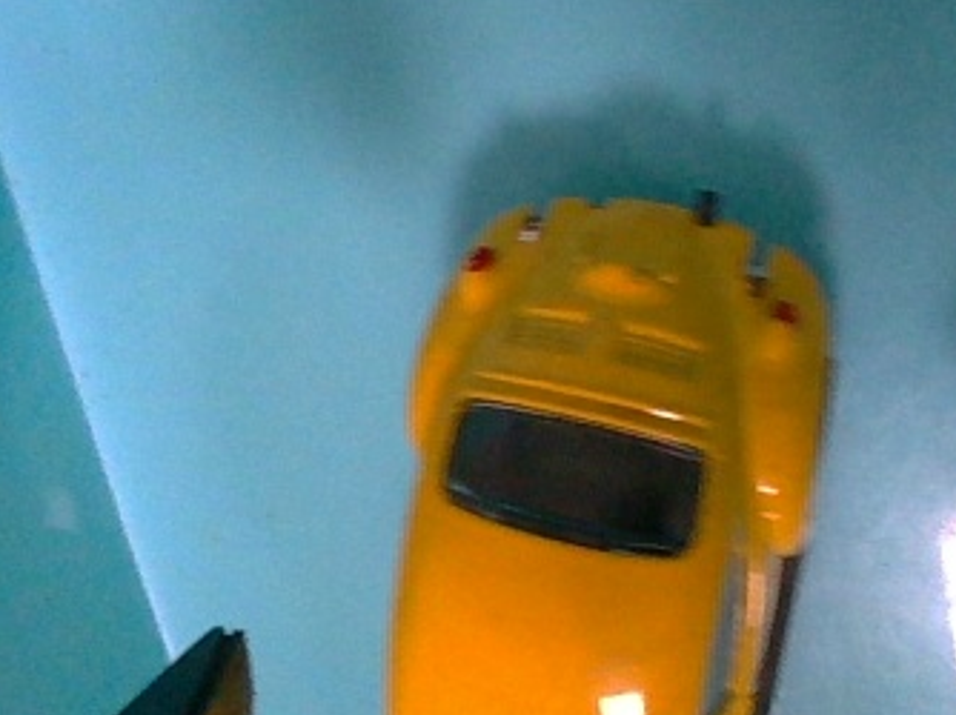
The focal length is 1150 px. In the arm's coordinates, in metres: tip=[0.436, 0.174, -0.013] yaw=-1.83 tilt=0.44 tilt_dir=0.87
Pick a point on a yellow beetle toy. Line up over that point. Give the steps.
Yellow beetle toy: at (605, 567)
Going straight down, the gripper lands at: (629, 581)
Error right in the image ≈ -0.002 m
Error up in the image ≈ 0.001 m
Image right, in the arm's axes = (cos(yaw), sin(yaw)) = (cos(-1.83), sin(-1.83)) = (-0.256, -0.967)
Image up, in the arm's axes = (-sin(yaw), cos(yaw)) = (0.967, -0.256)
Move = error right · image right + error up · image up = -0.002 · (-0.256, -0.967) + 0.001 · (0.967, -0.256) = (0.001, 0.002) m
Target = tip + move = (0.436, 0.174) + (0.001, 0.002) = (0.437, 0.176) m
Length of the move = √(0.001² + 0.002²) = 0.002 m
Lined up before moving (within 0.02 m)? 0.002 < 0.02, so yes
